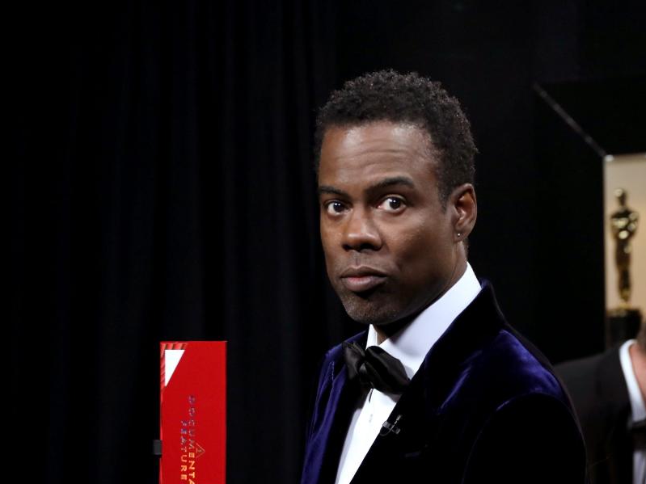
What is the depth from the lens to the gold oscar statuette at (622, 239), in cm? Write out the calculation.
Edge pixels: (621, 188), (621, 343)
Real size across the view ≈ 36.9 cm
Size in pixels = 343 - 188 = 155 px
Focal length ≈ 1160 px
Distance = focal length * real size / size in pixels = 1160 * 36.9 / 155 = 276.2 cm
